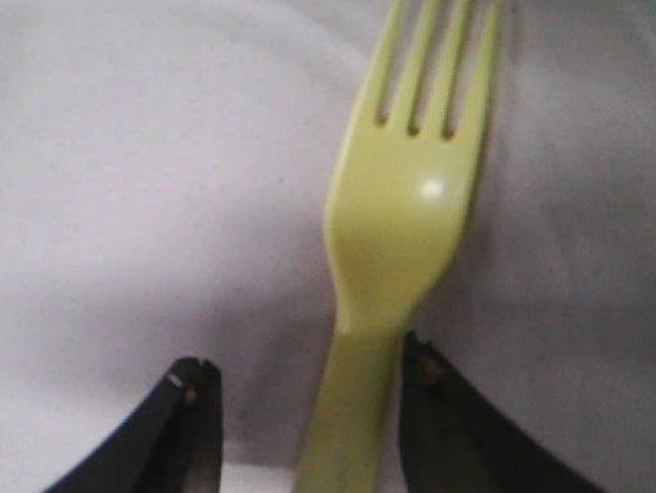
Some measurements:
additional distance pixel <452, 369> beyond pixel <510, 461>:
2.5 centimeters
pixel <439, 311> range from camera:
13.2 centimeters
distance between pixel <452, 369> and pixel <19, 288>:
9.1 centimeters
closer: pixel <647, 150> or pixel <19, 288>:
Pixel <647, 150>
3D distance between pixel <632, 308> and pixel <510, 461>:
5.4 centimeters
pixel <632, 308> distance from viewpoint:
12.1 centimeters
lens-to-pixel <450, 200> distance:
12.2 centimeters
